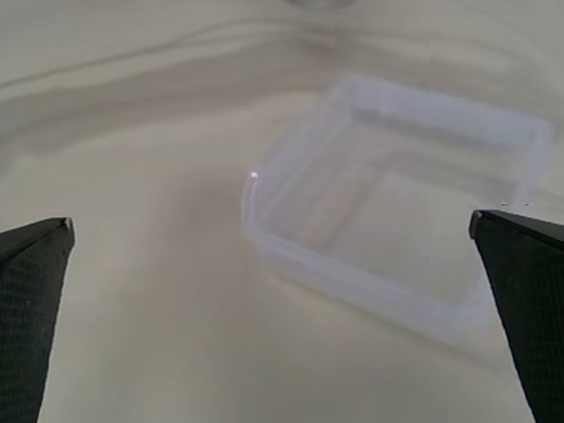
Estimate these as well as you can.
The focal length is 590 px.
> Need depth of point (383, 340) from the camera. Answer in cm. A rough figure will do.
25
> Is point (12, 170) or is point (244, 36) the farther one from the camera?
point (244, 36)
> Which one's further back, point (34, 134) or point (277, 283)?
point (34, 134)
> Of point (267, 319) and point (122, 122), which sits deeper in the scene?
point (122, 122)
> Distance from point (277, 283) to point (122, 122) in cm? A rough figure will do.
17
